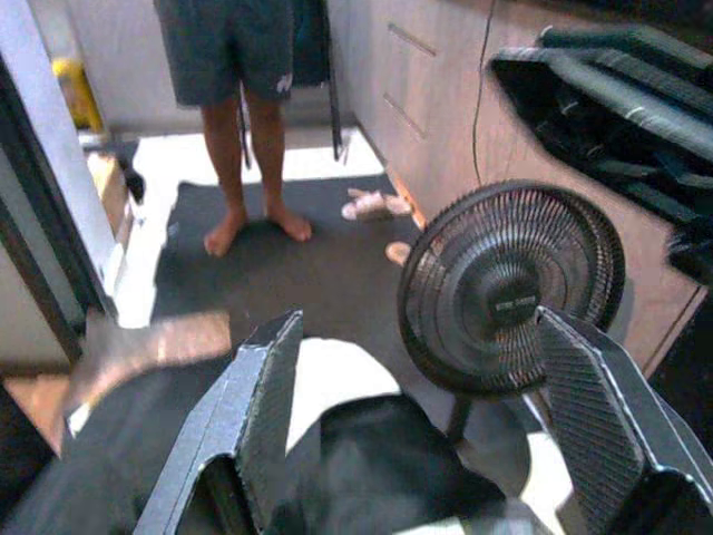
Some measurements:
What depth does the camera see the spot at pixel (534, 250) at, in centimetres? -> 63.9 cm.
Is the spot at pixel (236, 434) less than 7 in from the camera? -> Yep.
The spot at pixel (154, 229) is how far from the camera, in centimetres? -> 136.2 cm.
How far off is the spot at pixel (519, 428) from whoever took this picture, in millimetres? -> 966 mm.
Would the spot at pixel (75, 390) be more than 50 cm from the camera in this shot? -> Yep.
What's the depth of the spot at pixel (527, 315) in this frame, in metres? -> 0.651 m.
